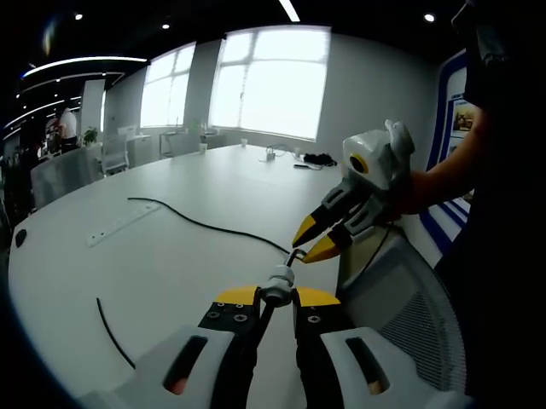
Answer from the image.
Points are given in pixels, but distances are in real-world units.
Q1. how far the spot at pixel (123, 204) from the spot at pixel (275, 60)
Tell me briefly.
A1. Looks like 9.1 feet.

Q2. So is the spot at pixel (171, 93) further from the camera than 4.9 feet, would you say?
A2. yes

Q3. Of the spot at pixel (344, 122) and the spot at pixel (123, 204), which is a longer way from the camera? Answer in a sentence.
A3. The spot at pixel (344, 122), it's more distant.

Q4. How far away from the viewer does the spot at pixel (167, 74) sit? Tell me briefly.
A4. Depth: 9.1 feet.

Q5. Which of the spot at pixel (171, 119) and the spot at pixel (277, 60) is at the front, depth-wise? Answer in a sentence.
A5. The spot at pixel (277, 60) is in front.

